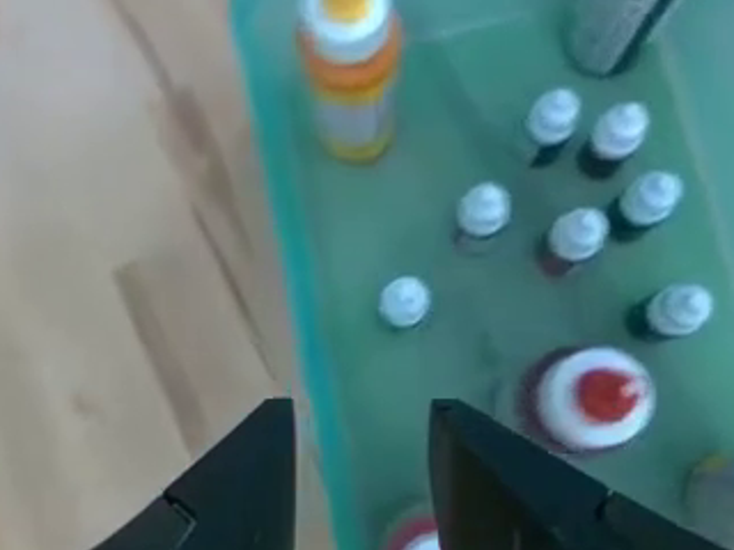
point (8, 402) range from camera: 30.7 cm
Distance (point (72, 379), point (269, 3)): 17.3 cm
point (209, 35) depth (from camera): 34.5 cm
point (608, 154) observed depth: 29.8 cm
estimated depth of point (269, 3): 28.3 cm
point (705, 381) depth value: 30.5 cm
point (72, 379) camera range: 30.9 cm
